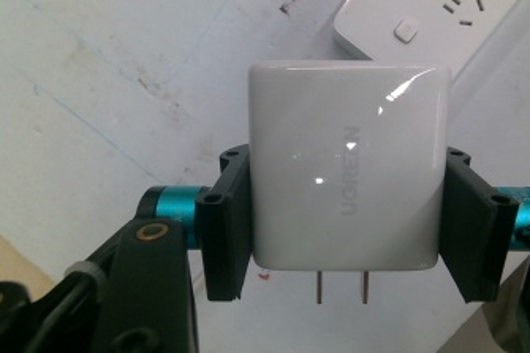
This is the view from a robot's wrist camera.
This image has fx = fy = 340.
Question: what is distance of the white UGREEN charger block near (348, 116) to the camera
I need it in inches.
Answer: About 3.4 inches from the camera.

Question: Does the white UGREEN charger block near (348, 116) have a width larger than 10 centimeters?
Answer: no

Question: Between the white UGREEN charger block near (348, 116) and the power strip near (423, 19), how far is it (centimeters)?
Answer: The distance is about 16.7 centimeters.

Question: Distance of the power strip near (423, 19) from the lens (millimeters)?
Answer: Roughly 218 millimeters.

